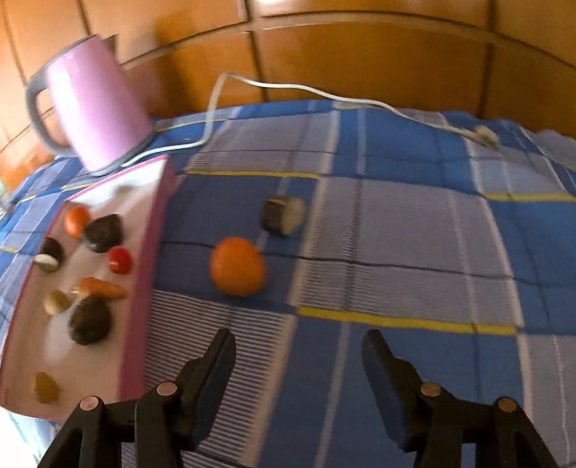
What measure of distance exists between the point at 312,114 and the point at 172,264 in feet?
0.937

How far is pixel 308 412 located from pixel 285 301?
78mm

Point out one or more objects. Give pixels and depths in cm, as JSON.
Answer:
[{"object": "pink-rimmed tray", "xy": [145, 288], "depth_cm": 19.0}, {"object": "pink kettle", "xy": [97, 111], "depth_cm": 32.5}]

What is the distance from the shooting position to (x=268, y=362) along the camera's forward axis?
0.511 feet

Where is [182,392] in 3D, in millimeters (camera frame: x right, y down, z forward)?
(-31, 45, 68)

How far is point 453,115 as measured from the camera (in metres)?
0.366

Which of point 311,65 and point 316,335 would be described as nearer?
point 316,335

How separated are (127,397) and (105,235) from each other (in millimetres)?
165

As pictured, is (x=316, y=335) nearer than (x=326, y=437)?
No

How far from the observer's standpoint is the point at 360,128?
33.2 centimetres

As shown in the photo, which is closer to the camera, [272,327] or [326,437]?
[326,437]

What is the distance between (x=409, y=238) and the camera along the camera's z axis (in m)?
0.211

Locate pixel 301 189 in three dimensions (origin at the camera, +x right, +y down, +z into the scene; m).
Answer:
(0.013, -0.044, 0.271)

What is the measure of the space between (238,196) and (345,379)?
0.653ft

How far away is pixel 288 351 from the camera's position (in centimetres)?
16.0

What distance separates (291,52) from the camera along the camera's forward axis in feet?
1.268

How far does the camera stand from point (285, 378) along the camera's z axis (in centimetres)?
14.7

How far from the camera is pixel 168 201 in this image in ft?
0.937
